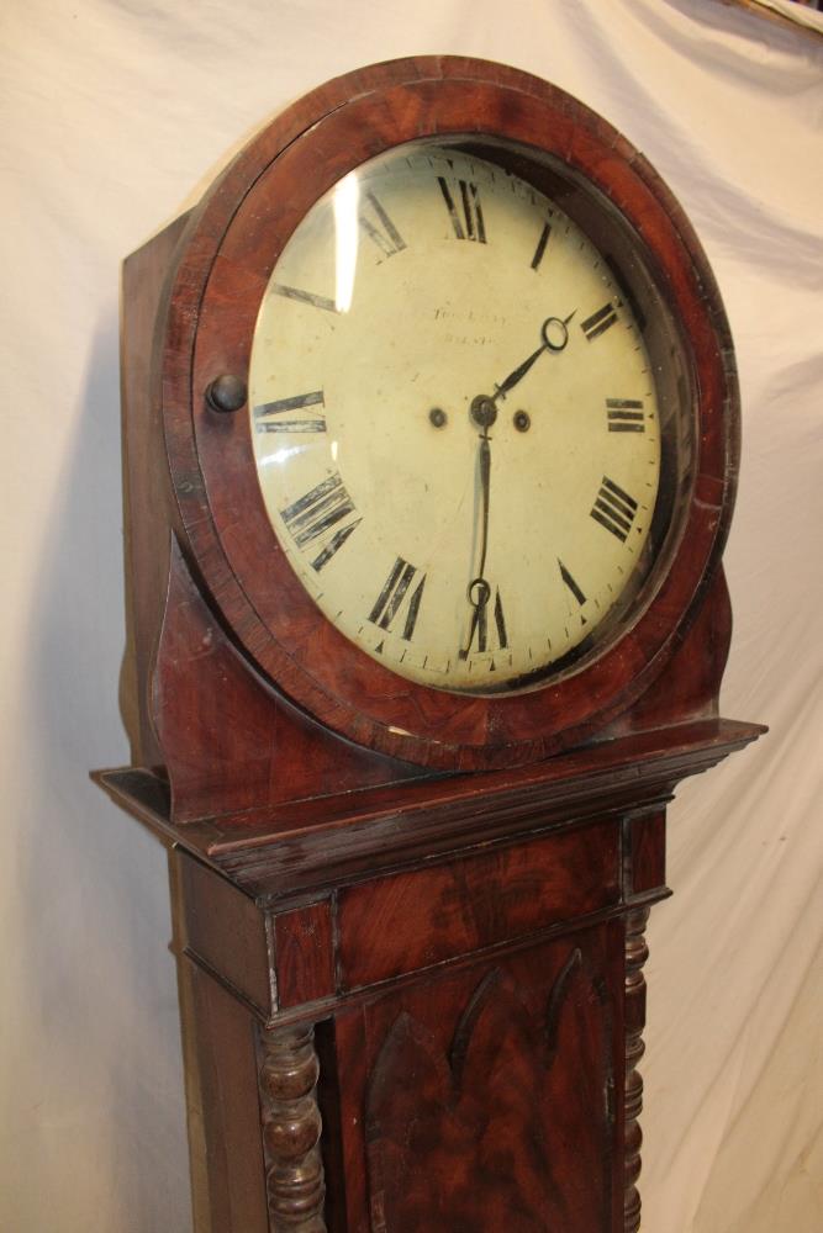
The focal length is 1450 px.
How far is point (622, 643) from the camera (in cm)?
92.9
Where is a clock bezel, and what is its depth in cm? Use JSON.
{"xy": [228, 461], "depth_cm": 79.2}
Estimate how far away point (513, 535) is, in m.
0.90
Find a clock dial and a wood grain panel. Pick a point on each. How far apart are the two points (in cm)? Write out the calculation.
Clock dial: at (457, 423), depth ≈ 87.3 cm
Wood grain panel: at (474, 903), depth ≈ 92.4 cm
Gap across the image ≈ 30.0 cm
Depth gap = 92.4 - 87.3 = 5.1 cm
Distance = √(gap across the image² + depth gap²) = √(30.0² + 5.1²) = 30.4 cm
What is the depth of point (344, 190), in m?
0.83
